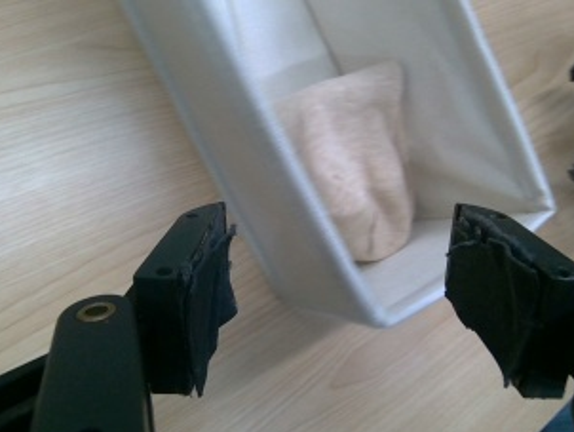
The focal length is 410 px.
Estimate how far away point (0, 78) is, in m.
0.19
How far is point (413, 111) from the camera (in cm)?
21.2
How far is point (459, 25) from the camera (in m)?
0.17
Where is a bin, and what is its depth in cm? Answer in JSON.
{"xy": [276, 229], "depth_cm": 18.3}
